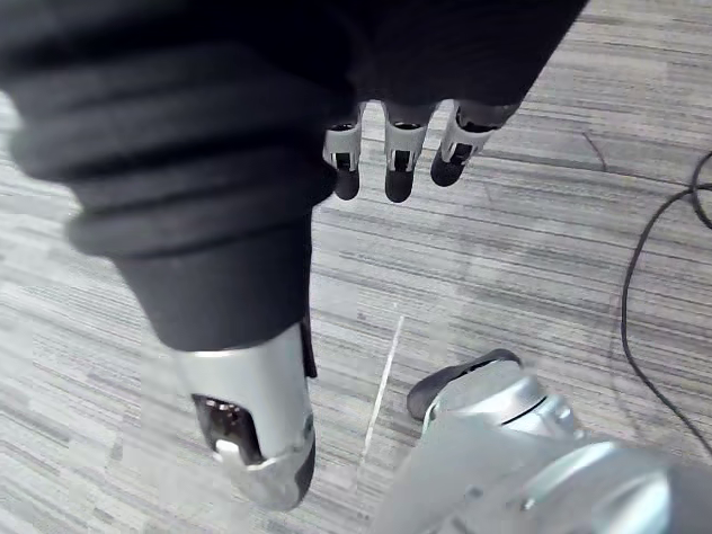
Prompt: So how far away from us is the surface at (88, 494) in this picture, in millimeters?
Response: Around 695mm

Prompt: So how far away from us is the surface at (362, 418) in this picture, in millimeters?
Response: Around 597mm

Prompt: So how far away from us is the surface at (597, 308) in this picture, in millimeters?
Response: Around 558mm

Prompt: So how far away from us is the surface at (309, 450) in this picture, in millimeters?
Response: Around 80mm

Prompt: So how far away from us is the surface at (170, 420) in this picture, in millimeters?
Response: Around 684mm

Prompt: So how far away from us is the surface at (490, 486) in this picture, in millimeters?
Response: Around 142mm

